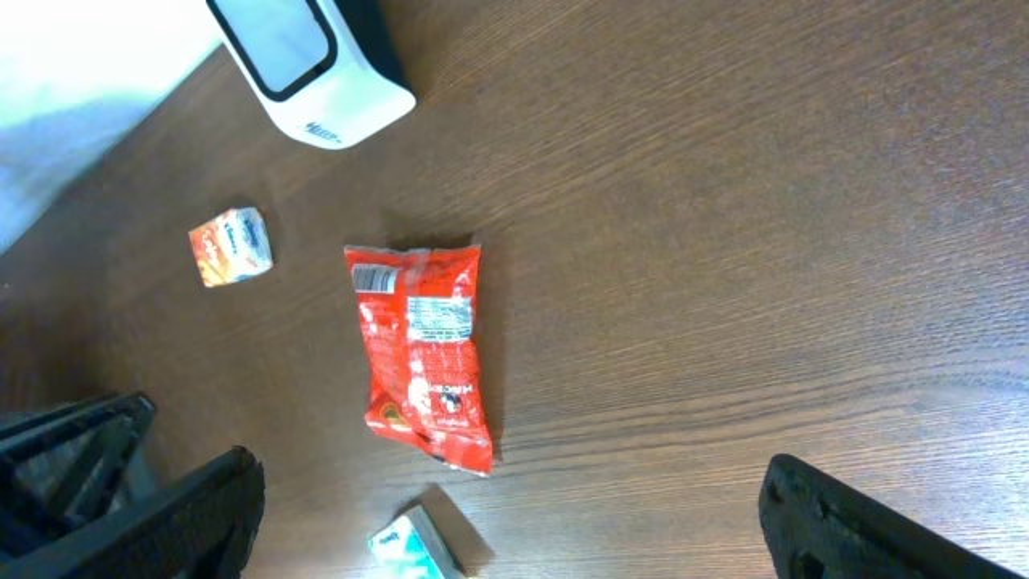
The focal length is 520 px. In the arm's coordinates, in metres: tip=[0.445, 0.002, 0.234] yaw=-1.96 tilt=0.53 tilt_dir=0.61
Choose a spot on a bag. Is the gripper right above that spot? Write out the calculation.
Bag: pixel (412, 283)
Going straight down, the gripper lands at: (693, 293)
Error right in the picture ≈ -0.179 m
Error up in the picture ≈ -0.002 m
Picture right, in the arm's axes = (cos(yaw), sin(yaw)) = (cos(-1.96), sin(-1.96)) = (-0.379, -0.925)
Picture up, in the arm's axes = (-sin(yaw), cos(yaw)) = (0.925, -0.379)
Move = error right × picture right + error up × picture up = -0.179 × (-0.379, -0.925) + (-0.002) × (0.925, -0.379) = (0.066, 0.166) m
Goal = tip + move = (0.445, 0.002) + (0.066, 0.166) = (0.511, 0.168) m
Distance to move = √(0.066² + 0.166²) = 0.179 m
Lined up (within 0.02 m)? 0.179 ≥ 0.02, so no
